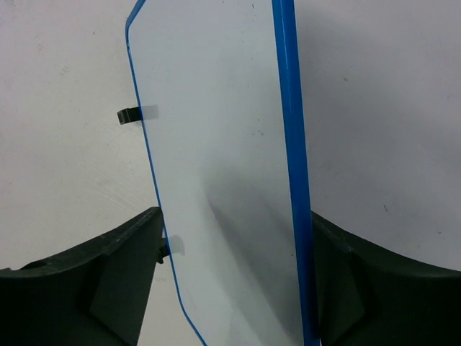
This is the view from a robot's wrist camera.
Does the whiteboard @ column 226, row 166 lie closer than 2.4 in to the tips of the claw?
yes
